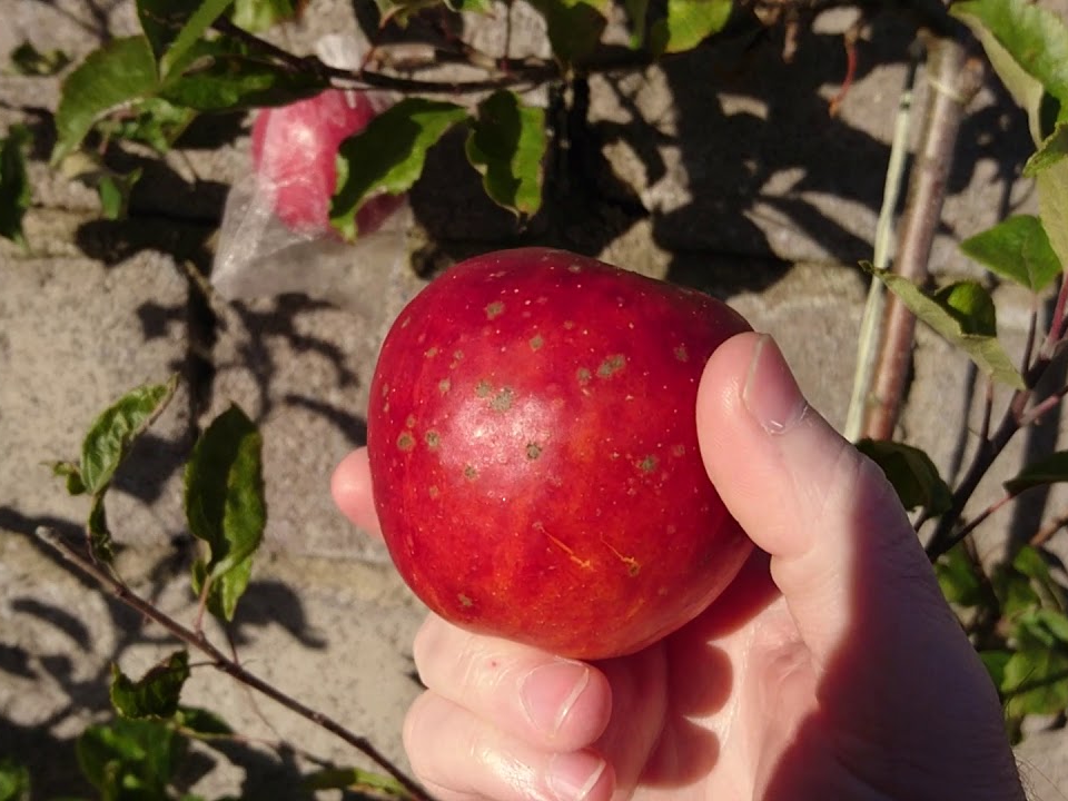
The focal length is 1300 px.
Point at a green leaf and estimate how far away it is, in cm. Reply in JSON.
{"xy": [228, 501], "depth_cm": 32.7}
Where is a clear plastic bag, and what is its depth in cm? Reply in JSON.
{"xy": [300, 206], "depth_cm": 36.3}
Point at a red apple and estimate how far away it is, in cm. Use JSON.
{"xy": [553, 454], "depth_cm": 24.9}
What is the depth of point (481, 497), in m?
0.254
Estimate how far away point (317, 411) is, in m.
0.412
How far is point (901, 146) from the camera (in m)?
0.357
